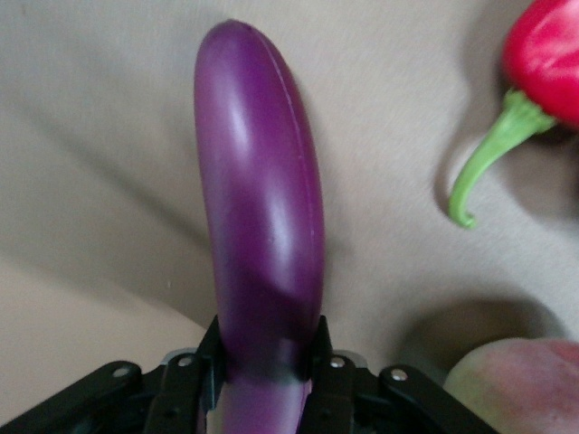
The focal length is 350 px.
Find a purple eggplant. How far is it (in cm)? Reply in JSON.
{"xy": [262, 192], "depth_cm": 10.1}
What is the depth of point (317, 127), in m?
0.131
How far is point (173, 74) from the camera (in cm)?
12.8
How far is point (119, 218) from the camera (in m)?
0.148
